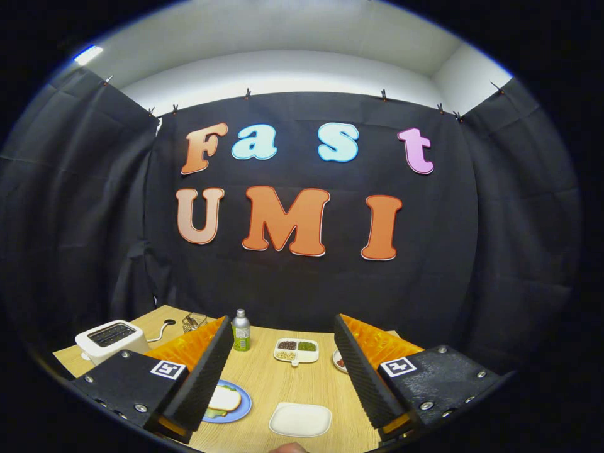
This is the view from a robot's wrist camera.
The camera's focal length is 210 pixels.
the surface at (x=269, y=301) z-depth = 0.881 m
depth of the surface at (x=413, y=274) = 0.807 m
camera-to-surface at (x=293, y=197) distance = 0.903 m
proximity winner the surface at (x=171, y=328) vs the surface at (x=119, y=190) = The surface at (x=171, y=328)
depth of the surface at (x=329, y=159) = 0.900 m
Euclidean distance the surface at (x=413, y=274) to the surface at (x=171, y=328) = 1.081 m
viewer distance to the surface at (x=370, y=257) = 0.839 m
